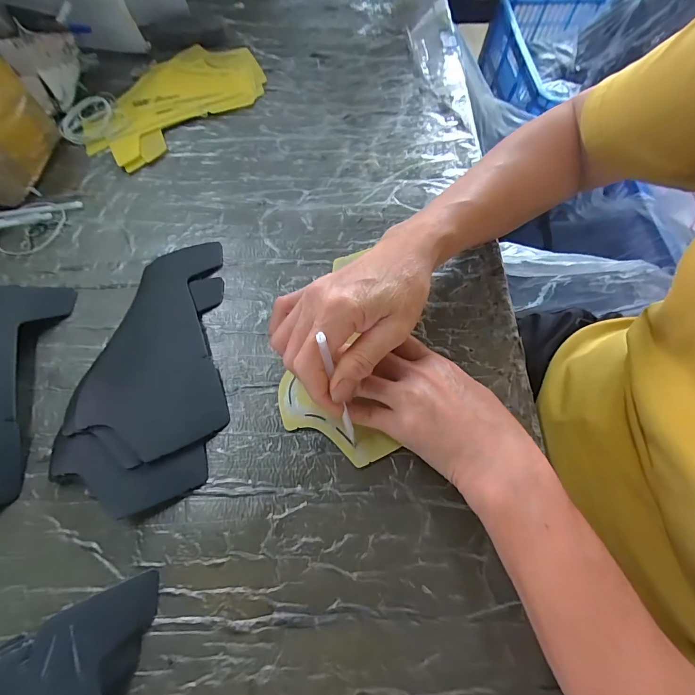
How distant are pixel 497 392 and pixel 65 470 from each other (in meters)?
0.330

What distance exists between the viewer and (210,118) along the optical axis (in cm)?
42.5

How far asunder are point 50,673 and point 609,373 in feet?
1.415

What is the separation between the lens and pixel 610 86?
0.865ft

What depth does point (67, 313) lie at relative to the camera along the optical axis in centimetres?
32.7

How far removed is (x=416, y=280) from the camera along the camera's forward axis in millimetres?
237

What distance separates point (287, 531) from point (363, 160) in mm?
365

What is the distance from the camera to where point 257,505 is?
27.1 cm

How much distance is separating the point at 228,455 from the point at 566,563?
225mm

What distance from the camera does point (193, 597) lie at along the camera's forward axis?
0.248m

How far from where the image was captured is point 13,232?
0.356m

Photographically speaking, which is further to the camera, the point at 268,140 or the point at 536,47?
the point at 536,47

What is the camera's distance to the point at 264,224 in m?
0.369

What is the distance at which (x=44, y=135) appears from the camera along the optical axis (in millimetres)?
377

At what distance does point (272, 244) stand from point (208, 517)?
241 millimetres

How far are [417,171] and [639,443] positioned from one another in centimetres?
31.4

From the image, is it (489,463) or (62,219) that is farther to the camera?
(62,219)

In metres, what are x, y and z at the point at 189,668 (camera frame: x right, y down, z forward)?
(-0.098, 0.200, 0.232)

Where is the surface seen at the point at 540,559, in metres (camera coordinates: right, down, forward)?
(0.102, 0.112, 0.197)

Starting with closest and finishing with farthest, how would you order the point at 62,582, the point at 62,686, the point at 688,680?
1. the point at 688,680
2. the point at 62,686
3. the point at 62,582

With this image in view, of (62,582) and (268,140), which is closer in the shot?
(62,582)

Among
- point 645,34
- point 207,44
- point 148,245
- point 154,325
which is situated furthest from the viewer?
point 645,34

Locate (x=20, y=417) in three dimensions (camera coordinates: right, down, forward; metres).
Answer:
(-0.255, 0.054, 0.291)
